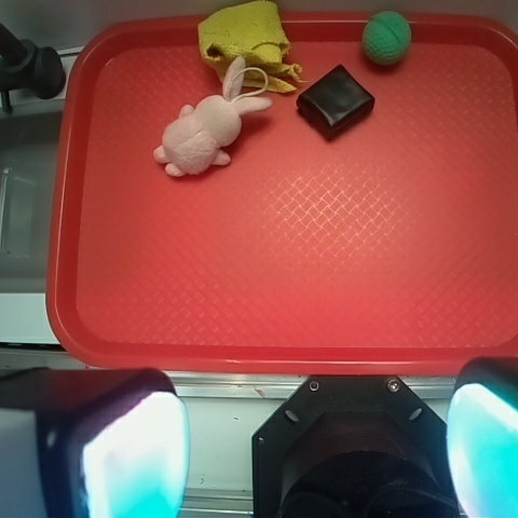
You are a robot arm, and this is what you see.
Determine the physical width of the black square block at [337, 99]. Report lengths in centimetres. 5.0 cm.
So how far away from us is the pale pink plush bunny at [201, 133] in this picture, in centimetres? 27.0 cm.
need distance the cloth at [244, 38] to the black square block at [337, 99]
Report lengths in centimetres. 9.0 cm.
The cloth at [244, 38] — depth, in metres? 0.280 m.
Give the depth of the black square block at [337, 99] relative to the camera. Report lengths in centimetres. 28.4 cm.
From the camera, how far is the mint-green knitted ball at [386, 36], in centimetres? 27.8 cm.
